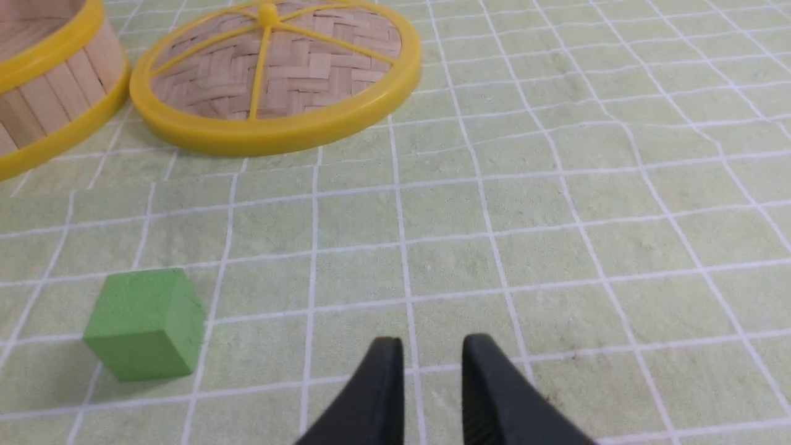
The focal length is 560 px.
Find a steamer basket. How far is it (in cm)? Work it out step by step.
Pixel: (281, 73)
Edge pixels: (132, 100), (420, 52)
Size in the image = sqrt((420 - 132)^2 + (100 - 52)^2) = 292 px
Real size: about 21.2 cm
Distance = focal length * real size / size in the image = 560 * 21.2 / 292 = 40.7 cm
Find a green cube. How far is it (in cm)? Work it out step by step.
Pixel: (144, 331)
Edge pixels: (140, 271), (149, 379)
Size in the image = sqrt((149 - 140)^2 + (379 - 271)^2) = 108 px
Real size: about 4.8 cm
Distance = focal length * real size / size in the image = 560 * 4.8 / 108 = 24.9 cm
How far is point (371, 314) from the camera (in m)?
0.27
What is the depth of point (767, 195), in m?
0.31
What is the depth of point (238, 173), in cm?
34.7
